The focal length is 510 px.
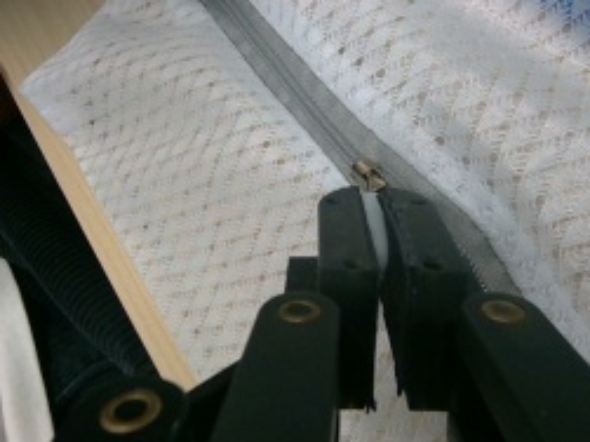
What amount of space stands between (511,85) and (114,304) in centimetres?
14.3

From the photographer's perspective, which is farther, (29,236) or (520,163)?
(29,236)

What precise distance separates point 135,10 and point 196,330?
0.109 m

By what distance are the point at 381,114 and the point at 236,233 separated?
0.181ft

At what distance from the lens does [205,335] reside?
0.153 m

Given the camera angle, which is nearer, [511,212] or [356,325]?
[356,325]

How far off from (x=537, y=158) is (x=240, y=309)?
0.284ft

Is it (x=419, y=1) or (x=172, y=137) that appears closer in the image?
(x=419, y=1)

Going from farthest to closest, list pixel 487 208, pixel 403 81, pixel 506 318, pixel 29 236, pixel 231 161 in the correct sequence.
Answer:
pixel 29 236 → pixel 231 161 → pixel 403 81 → pixel 487 208 → pixel 506 318

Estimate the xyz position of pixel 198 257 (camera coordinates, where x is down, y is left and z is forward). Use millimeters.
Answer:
(11, 29, 156)

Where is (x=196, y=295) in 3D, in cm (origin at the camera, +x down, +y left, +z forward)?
(2.2, 2.9, 15.6)

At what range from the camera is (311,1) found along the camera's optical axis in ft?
0.460

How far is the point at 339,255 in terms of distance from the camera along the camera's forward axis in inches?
2.92

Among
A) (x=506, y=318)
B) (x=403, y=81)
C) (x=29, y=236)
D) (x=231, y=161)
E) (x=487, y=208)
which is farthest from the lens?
(x=29, y=236)

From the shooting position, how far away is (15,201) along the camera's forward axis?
215 millimetres

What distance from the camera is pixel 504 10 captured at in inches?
4.76

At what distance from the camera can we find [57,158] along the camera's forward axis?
196 millimetres

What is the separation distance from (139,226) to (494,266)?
11.3cm

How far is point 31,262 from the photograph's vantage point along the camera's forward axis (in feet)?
0.645

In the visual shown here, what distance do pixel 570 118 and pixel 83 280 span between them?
0.538 feet

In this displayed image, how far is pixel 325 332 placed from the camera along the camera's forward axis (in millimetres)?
61

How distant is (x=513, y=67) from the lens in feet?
0.385

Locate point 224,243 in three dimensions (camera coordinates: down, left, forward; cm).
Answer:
(0.6, 2.0, 15.2)
